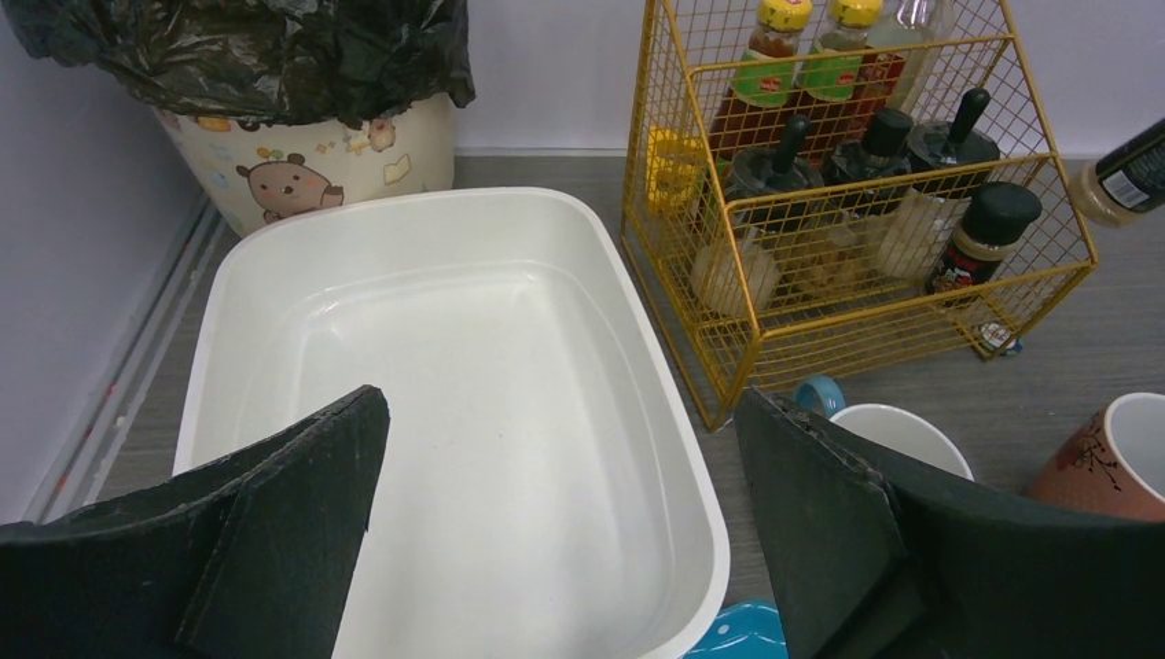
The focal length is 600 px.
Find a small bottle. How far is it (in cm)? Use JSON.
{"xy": [1004, 209], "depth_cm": 38.0}
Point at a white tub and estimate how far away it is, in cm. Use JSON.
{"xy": [451, 298], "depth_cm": 49.2}
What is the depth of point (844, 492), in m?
0.094
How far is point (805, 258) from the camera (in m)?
0.437
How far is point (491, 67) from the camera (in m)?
0.592
